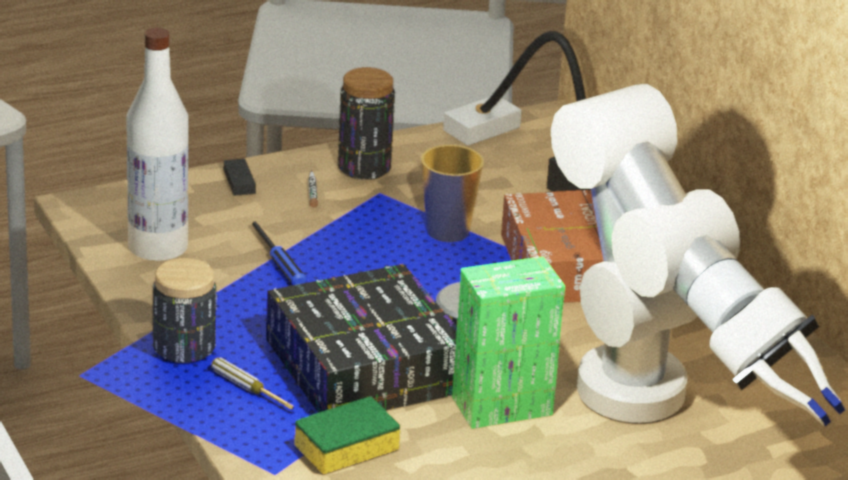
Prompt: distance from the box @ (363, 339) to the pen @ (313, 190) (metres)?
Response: 0.46 m

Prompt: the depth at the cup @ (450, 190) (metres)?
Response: 3.15 m

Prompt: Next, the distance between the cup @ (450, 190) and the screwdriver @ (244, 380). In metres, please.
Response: 0.43 m

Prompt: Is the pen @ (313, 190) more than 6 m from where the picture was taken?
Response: no

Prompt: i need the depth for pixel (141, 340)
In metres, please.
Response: 2.97 m

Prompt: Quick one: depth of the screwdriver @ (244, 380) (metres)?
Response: 2.88 m

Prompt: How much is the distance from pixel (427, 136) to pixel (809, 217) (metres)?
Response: 0.64 m

